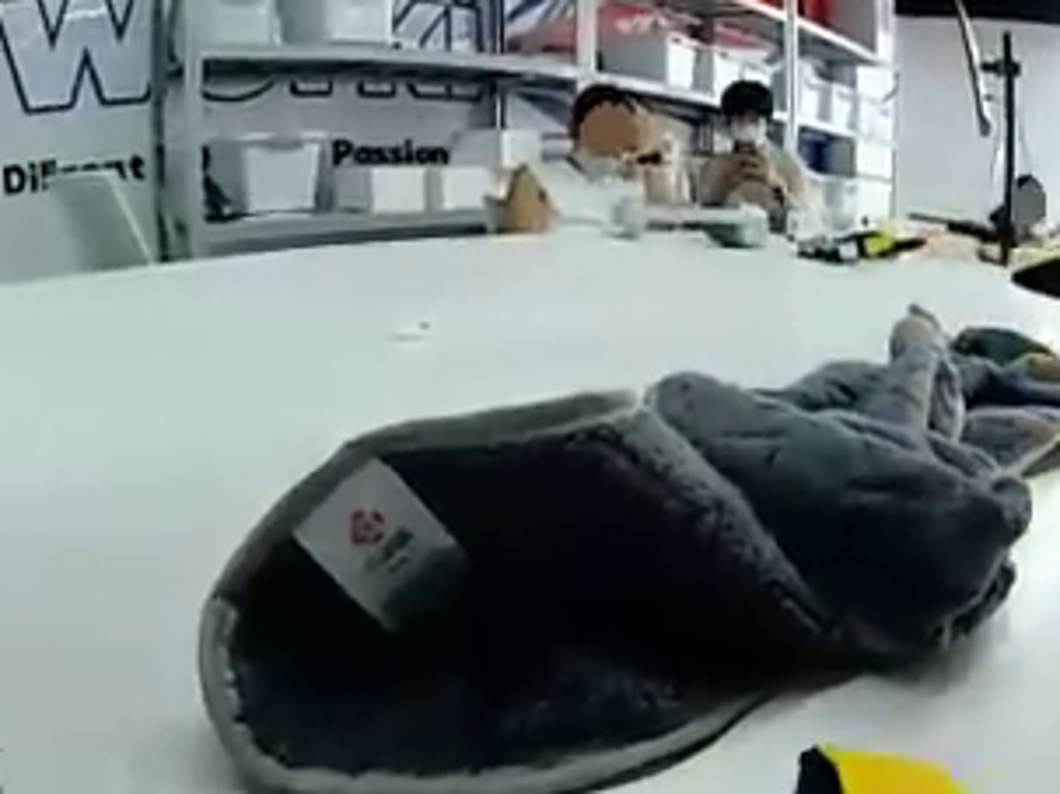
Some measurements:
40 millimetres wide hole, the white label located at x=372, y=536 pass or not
Yes
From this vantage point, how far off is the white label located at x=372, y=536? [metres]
It's about 0.186 metres away.
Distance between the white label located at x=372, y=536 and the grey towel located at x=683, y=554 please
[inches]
roughly 3.1 inches
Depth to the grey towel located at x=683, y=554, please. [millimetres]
Its depth is about 177 millimetres.
